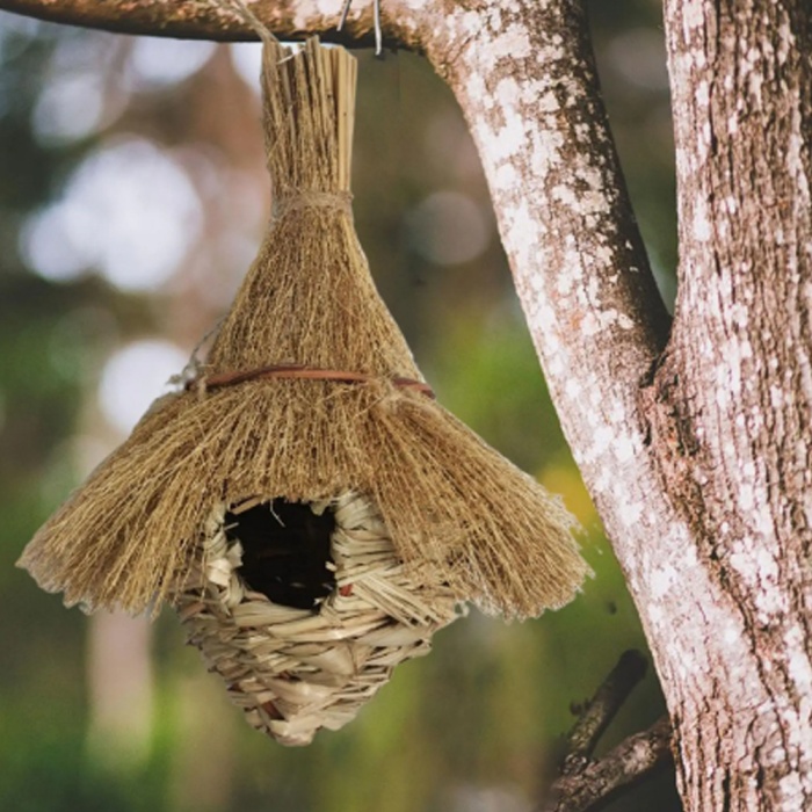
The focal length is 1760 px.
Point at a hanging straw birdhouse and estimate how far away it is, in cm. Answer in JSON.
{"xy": [305, 469], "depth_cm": 68.0}
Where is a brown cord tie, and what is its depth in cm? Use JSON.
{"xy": [299, 374], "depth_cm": 71.6}
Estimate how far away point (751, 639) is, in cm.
79.9
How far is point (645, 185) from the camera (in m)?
0.896
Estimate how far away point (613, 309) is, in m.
0.838
